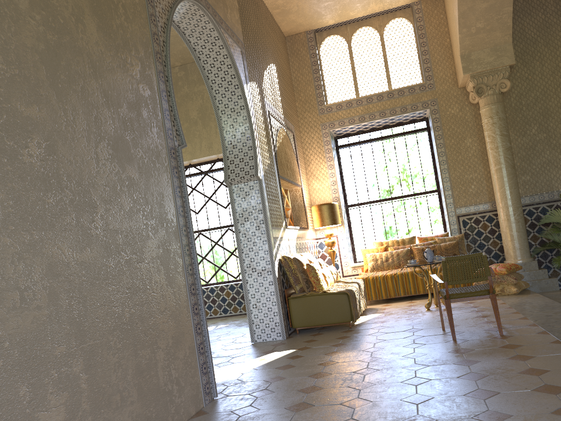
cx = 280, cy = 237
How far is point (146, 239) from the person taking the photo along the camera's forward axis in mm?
4955

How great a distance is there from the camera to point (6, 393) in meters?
3.04

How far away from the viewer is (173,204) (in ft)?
18.6

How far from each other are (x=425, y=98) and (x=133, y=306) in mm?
11271

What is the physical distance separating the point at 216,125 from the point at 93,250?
11.4 metres

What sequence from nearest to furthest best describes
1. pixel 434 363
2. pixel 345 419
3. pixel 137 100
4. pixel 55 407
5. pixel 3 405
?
1. pixel 3 405
2. pixel 55 407
3. pixel 345 419
4. pixel 137 100
5. pixel 434 363

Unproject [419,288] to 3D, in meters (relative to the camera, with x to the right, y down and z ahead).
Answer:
(3.48, 1.27, 12.12)

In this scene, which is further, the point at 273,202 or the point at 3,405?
the point at 273,202

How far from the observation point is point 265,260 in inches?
367

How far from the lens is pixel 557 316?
7.65 meters

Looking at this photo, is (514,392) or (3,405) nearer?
(3,405)

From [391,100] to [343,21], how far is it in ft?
8.92

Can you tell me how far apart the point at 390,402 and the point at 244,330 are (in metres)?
6.90

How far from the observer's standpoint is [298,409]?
4997 millimetres

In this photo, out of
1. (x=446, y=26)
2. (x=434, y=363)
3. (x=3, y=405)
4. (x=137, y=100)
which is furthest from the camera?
(x=446, y=26)

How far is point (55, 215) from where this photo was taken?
372 cm

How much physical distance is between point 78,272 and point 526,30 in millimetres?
13264

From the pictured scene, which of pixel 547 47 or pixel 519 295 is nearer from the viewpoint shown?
pixel 519 295

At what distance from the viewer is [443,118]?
522 inches

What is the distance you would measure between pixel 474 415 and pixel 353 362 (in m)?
2.61

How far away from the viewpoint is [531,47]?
41.6ft

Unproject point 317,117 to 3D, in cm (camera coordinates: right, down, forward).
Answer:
(108, -351, 1413)

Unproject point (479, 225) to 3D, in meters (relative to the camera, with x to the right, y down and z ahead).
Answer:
(5.35, -0.32, 13.02)
